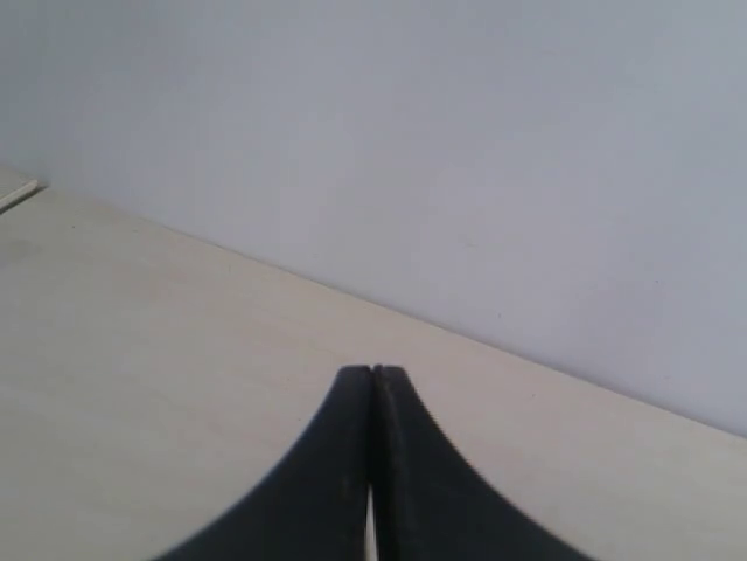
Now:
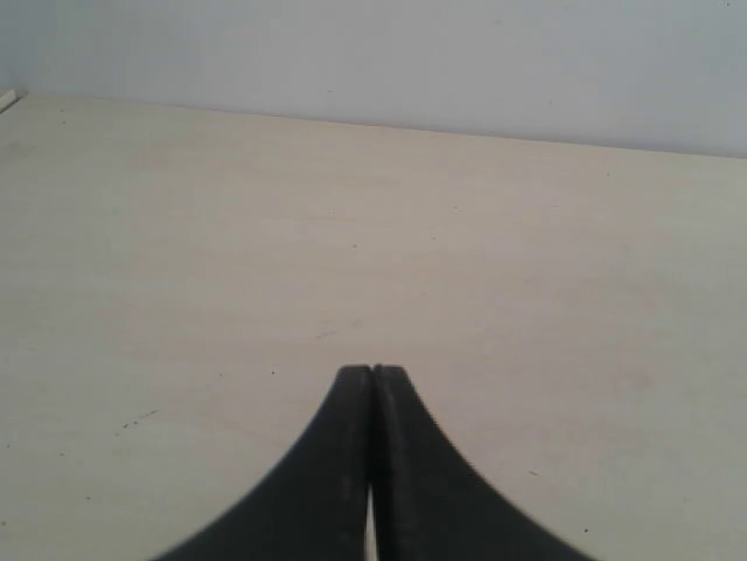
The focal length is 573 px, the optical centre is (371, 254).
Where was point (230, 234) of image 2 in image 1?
[197, 384]
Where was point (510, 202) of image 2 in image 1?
[448, 403]
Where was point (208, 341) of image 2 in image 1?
[153, 500]
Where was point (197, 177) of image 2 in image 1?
[182, 314]
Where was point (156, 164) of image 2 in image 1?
[149, 292]
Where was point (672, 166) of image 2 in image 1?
[593, 396]
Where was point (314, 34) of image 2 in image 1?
[318, 210]
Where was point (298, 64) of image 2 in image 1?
[297, 228]
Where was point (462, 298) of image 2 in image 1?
hidden
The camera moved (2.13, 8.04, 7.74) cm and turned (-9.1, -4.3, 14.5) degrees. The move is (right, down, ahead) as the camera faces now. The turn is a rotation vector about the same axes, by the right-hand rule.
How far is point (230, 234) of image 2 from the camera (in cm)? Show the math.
Same point in image 1: (197, 384)
Lens distortion: small
Corrected for the turn = (197, 384) rotated by (9.1, 4.3, -14.5) degrees = (272, 322)
Shift in y = 322 - 234 = 88 px
Pixels from centre = 322 - 254 = 68 px
Depth = (focal length * move down - pixels from centre * move ahead) / shift = (573 * 8.04 - 68 * 7.74) / 88 = (4606.92 - 526.32) / 88 = 4080.6 / 88 = 46.4 cm
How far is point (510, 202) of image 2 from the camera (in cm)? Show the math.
Same point in image 1: (448, 403)
Lens distortion: small
Corrected for the turn = (448, 403) rotated by (9.1, 4.3, -14.5) degrees = (513, 282)
Shift in y = 282 - 202 = 80 px
Pixels from centre = 282 - 254 = 28 px
Depth = (focal length * move down - pixels from centre * move ahead) / shift = (573 * 8.04 - 28 * 7.74) / 80 = (4606.92 - 216.72) / 80 = 4390.2 / 80 = 54.9 cm
